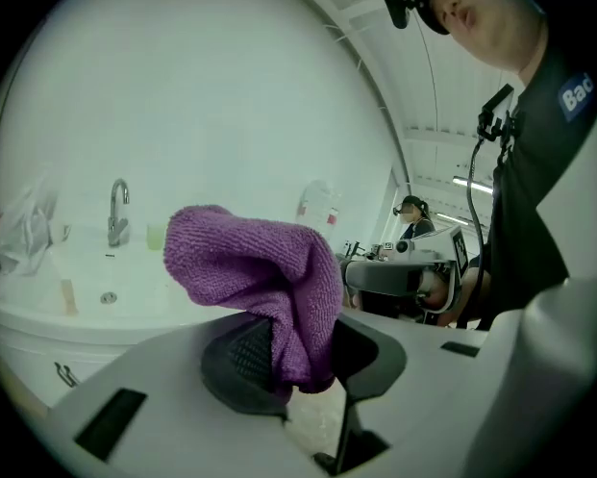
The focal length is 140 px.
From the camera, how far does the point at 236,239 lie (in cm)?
6.6

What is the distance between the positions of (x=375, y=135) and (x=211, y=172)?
2.018 m

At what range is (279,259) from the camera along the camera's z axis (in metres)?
0.070

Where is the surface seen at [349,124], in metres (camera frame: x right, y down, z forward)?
(0.494, -1.111, 1.140)

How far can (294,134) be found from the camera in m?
0.814

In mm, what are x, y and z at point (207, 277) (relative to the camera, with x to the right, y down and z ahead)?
(-46, 20, 65)

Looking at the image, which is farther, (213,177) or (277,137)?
(277,137)

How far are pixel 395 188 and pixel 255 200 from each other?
413.7 centimetres

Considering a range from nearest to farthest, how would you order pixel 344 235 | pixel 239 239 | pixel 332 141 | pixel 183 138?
pixel 239 239 → pixel 183 138 → pixel 332 141 → pixel 344 235

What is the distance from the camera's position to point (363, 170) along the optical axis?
1.568 m

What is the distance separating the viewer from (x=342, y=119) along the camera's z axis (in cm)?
105.8

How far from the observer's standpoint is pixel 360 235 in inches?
80.70

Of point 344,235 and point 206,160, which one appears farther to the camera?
point 344,235

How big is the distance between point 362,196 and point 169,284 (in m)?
2.014

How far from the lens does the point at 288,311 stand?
78mm

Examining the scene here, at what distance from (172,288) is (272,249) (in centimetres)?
78.2

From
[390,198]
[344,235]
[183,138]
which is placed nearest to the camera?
[183,138]

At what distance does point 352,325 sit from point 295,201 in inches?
38.85

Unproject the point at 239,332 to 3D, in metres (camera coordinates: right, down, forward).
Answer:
(-0.029, 0.046, 0.062)

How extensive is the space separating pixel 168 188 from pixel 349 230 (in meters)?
1.732

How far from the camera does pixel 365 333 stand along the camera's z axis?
61 millimetres

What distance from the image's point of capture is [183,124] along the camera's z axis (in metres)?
0.422

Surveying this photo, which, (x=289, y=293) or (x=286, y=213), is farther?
(x=286, y=213)
